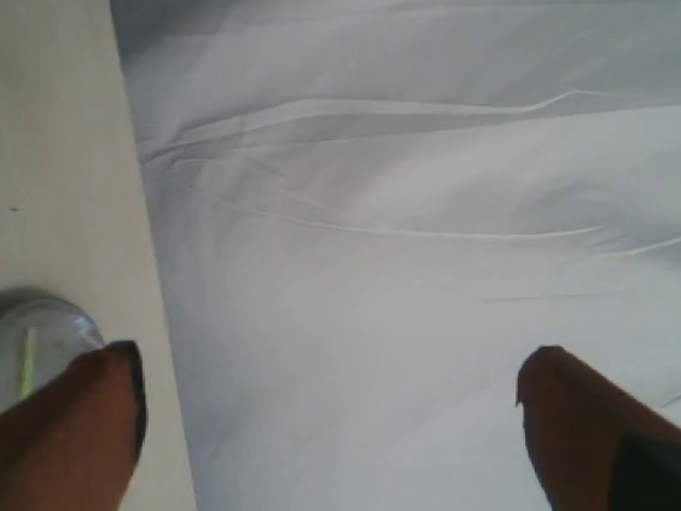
the surface at (35, 305) camera range	41.9 cm
camera depth of the surface at (434, 485)	86.0 cm
distance camera to the surface at (505, 291)	77.2 cm
the surface at (64, 483) camera depth	8.9 cm
